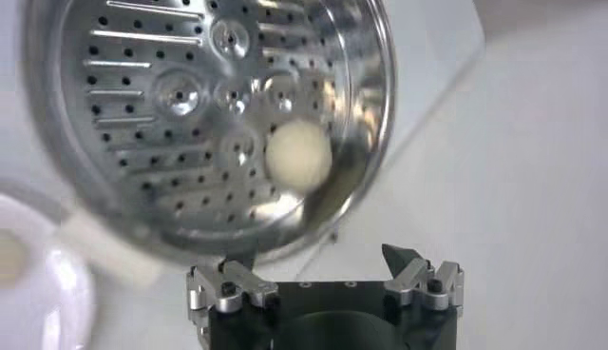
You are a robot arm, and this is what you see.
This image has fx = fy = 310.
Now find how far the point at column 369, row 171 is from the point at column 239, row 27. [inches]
8 inches.

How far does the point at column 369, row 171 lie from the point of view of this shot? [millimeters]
320 millimeters.

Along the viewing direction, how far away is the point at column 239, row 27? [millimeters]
302 millimeters.

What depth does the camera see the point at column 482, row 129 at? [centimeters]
55 centimeters.

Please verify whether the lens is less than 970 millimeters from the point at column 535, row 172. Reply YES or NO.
YES.

